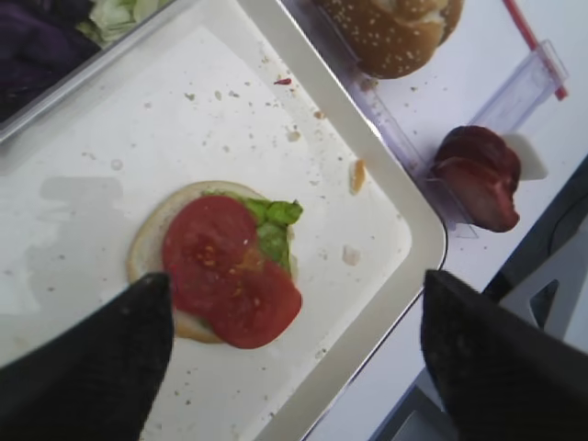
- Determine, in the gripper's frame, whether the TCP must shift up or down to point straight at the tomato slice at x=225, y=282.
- Down
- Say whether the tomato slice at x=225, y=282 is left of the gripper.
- Yes
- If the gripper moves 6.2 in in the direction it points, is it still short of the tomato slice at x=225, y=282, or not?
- No
